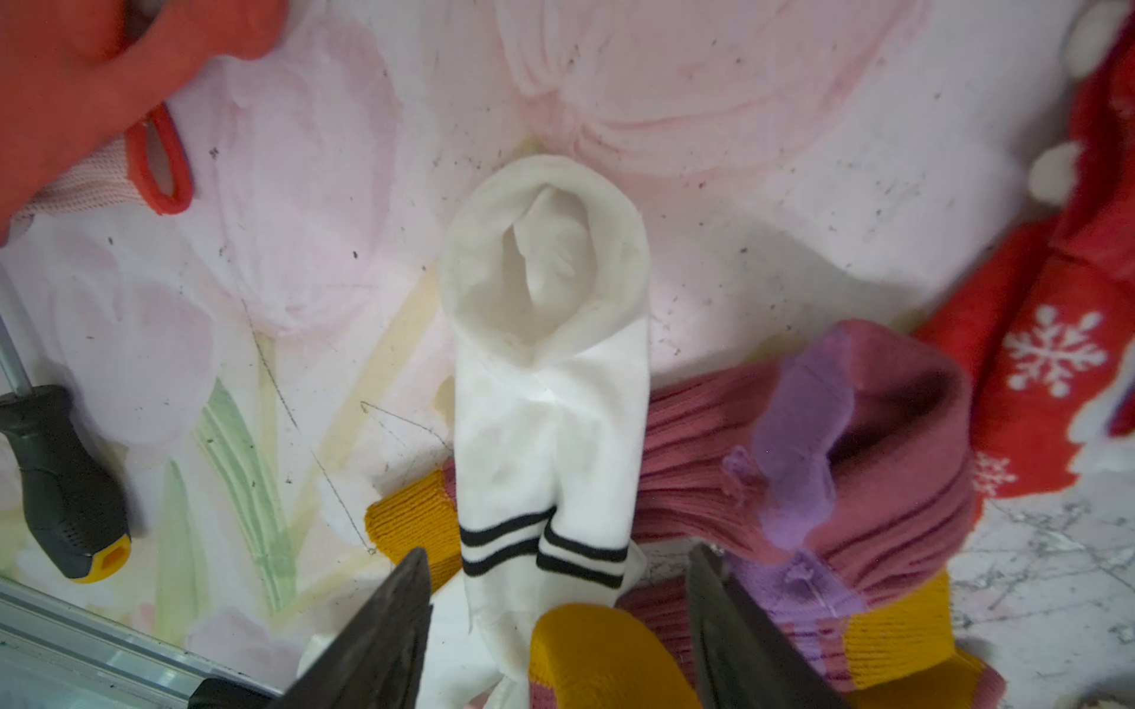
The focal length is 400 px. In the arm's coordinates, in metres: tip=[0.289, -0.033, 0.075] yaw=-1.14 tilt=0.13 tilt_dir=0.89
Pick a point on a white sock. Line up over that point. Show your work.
White sock: pixel (526, 496)
Going straight down, the gripper lands at: (566, 465)
Error right in the image ≈ -0.013 m
Error up in the image ≈ -0.013 m
Image right, in the arm's axes = (cos(yaw), sin(yaw)) = (cos(-1.14), sin(-1.14)) = (0.418, -0.909)
Image up, in the arm's axes = (-sin(yaw), cos(yaw)) = (0.909, 0.418)
Move = error right * image right + error up * image up = -0.013 * (0.418, -0.909) + (-0.013) * (0.909, 0.418) = (-0.017, 0.006) m
Target = tip + move = (0.289, -0.033) + (-0.017, 0.006) = (0.272, -0.027) m
Distance to move = sqrt((-0.017)^2 + 0.006^2) = 0.018 m
Lined up before moving (within 0.02 m)? 0.018 < 0.02, so yes
